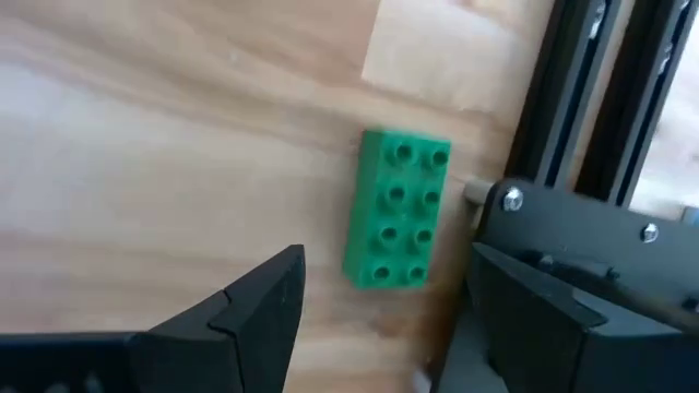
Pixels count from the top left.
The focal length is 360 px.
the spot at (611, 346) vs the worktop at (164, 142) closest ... The spot at (611, 346).
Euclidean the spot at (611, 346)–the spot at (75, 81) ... 15.3cm.
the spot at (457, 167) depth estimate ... 17.1cm.
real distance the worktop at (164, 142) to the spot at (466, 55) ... 13.2cm.
